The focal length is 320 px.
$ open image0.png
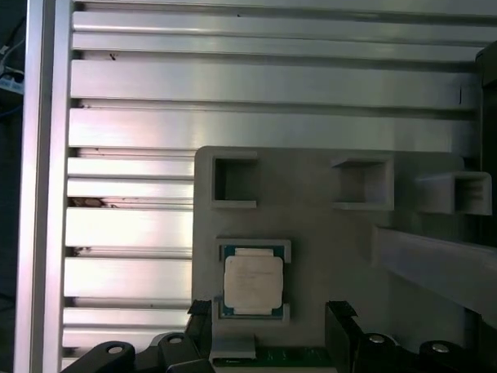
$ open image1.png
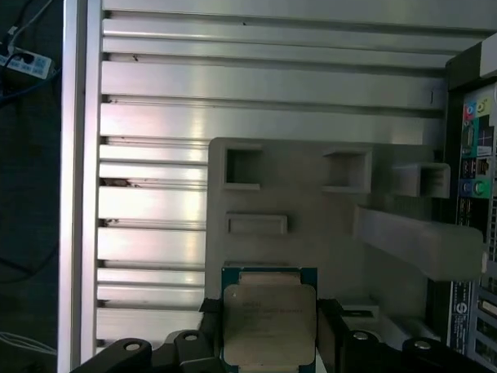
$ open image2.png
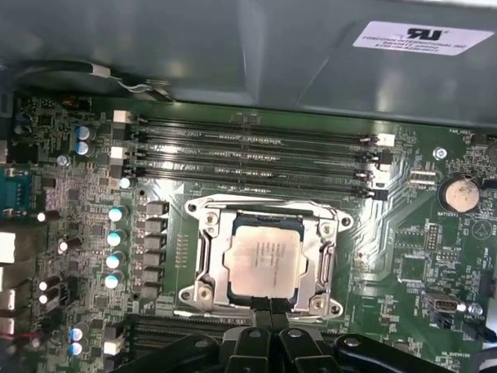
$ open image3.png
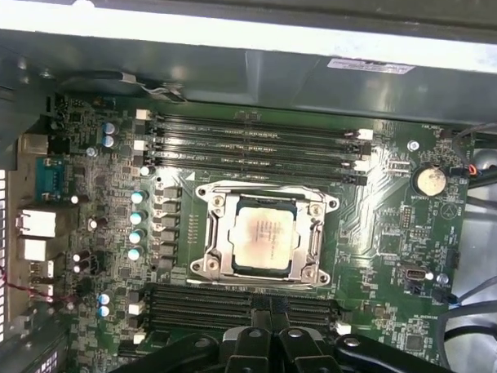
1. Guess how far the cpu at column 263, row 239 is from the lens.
23.1 centimetres.
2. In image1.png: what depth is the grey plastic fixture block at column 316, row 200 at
30.7 centimetres.
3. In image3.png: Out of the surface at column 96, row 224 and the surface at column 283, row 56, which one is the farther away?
The surface at column 96, row 224.
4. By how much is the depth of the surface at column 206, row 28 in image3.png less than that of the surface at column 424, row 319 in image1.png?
23.3 centimetres.
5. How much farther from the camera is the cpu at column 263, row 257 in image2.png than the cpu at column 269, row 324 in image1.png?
5.4 centimetres.
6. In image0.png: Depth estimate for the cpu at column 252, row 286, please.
23.6 centimetres.
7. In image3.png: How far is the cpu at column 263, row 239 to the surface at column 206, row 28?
17.0 centimetres.
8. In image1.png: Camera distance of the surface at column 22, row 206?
110.9 centimetres.
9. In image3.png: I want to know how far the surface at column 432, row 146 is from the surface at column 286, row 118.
10.8 centimetres.
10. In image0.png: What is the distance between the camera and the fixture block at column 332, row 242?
25.3 centimetres.
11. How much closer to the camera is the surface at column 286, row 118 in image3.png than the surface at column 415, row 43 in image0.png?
3.7 centimetres.
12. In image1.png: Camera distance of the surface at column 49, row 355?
114.6 centimetres.
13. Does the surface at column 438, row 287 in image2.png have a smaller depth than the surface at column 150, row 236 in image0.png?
Yes.
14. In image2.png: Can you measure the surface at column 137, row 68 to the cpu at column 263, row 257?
12.3 centimetres.
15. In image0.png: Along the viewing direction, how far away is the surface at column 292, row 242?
25.3 centimetres.
